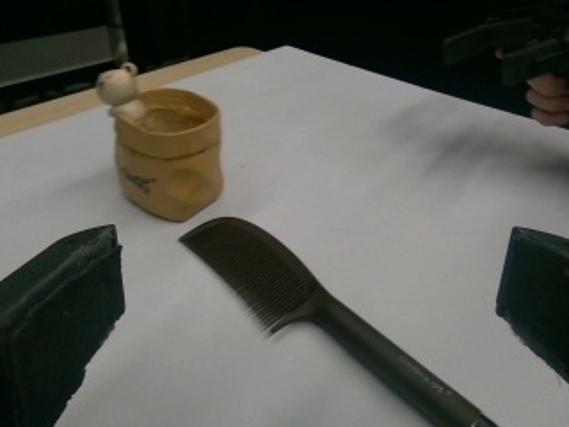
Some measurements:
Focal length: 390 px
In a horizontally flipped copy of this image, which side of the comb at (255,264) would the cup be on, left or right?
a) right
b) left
a
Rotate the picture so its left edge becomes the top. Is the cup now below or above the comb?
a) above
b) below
a
